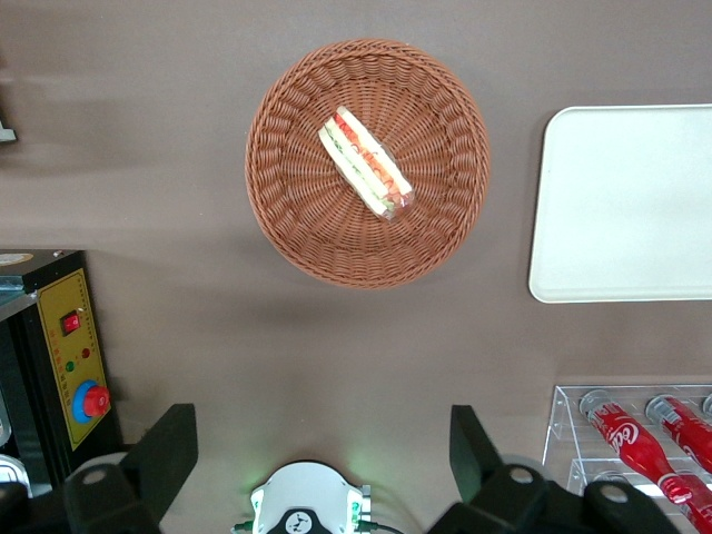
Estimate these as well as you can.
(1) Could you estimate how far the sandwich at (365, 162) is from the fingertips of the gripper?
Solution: 35.5 centimeters
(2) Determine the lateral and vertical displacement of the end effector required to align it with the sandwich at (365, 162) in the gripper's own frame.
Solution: right: 2.1 centimeters, up: 11.9 centimeters
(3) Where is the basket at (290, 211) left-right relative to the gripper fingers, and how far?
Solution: left: 7.6 centimeters
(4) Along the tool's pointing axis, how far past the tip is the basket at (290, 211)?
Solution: 42.5 centimeters
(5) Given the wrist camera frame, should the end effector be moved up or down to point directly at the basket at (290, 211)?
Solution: up
